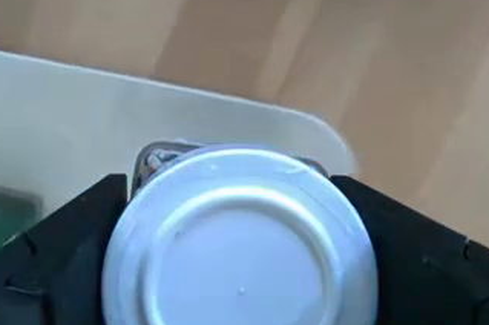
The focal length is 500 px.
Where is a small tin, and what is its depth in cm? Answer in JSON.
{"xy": [238, 281], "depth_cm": 7.7}
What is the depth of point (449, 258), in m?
0.068
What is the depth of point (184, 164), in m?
0.082
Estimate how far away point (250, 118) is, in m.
0.243
